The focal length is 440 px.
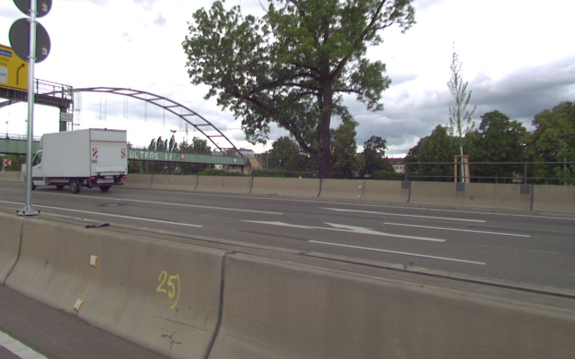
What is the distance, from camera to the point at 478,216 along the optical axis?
41.3 feet

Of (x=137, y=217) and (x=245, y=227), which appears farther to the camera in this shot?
(x=137, y=217)

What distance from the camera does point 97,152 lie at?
19.4 m

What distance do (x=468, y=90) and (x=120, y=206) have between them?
16.0 m

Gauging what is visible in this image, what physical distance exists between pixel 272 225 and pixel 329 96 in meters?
15.8

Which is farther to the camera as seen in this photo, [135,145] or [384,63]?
[384,63]

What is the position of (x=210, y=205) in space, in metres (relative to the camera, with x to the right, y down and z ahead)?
(-2.68, 0.86, 15.23)

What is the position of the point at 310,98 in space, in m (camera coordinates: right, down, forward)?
(1.49, -5.25, 29.86)

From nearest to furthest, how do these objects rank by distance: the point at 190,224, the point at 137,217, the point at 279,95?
1. the point at 190,224
2. the point at 137,217
3. the point at 279,95

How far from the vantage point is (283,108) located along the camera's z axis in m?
25.4

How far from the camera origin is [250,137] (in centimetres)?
3250

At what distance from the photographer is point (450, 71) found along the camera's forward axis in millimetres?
21201

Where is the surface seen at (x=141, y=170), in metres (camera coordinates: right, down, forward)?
(-7.08, -0.39, 20.83)

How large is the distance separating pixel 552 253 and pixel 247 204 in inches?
382

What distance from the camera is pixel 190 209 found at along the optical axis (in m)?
13.7

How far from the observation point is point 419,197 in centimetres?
1549

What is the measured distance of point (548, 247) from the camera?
8.18m

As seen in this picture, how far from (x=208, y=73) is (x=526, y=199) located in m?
16.8

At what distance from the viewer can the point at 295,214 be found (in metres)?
12.7

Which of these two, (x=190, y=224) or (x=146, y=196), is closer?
(x=190, y=224)

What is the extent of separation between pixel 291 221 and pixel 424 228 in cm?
307

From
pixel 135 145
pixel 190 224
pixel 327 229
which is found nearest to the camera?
pixel 327 229

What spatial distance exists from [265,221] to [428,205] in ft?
19.8
